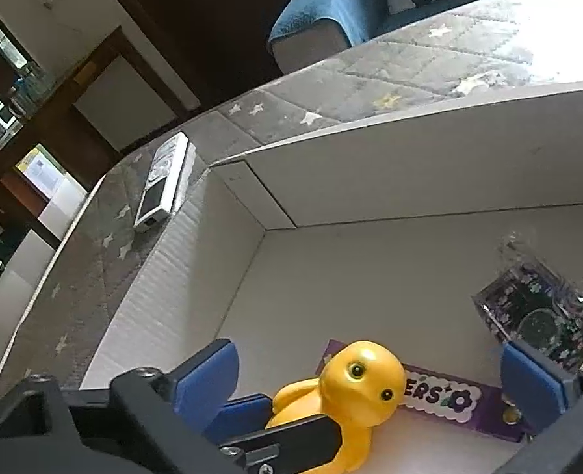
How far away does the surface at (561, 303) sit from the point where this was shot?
Roughly 6.0 inches.
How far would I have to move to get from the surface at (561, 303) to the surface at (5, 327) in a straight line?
Roughly 160.3 inches.
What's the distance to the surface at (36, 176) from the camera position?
Roughly 152.6 inches.
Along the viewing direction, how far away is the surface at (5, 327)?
Roughly 132.0 inches.
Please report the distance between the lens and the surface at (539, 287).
Roughly 6.4 inches.
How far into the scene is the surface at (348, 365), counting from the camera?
Roughly 7.1 inches.
